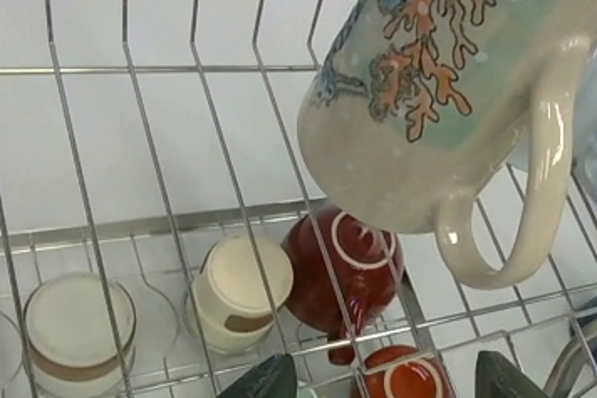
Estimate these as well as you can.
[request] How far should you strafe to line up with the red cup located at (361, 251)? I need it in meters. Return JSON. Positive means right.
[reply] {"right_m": -0.018}
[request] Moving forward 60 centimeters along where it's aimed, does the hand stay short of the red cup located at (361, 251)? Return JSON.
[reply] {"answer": false}
